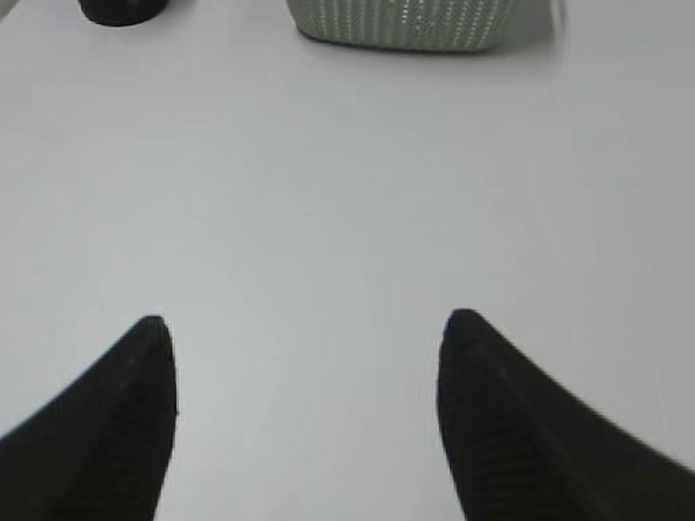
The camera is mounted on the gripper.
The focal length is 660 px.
From the surface at <46, 159>, how far is the surface at <11, 65> in inches?
4.4
Tell me how far into the scene the surface at <515, 212> sits, measured from the camera. (in inches)
16.4
What is the distance between the camera and the surface at <232, 512> in inches?
12.2
Which is farther from the spot the photo was taken from, the surface at <482, 302> or the surface at <404, 62>?
surface at <404, 62>
Depth to the surface at <46, 159>, please. (in inches)
17.1
Of the surface at <11, 65> and the surface at <521, 237>, which one is farther from the camera?
surface at <11, 65>
How far from the surface at <232, 512> is the surface at <482, 302> in inches?
6.8
If you stretched a string from the surface at <515, 212> straight to the surface at <404, 62>, how long would it be in inches?
6.2
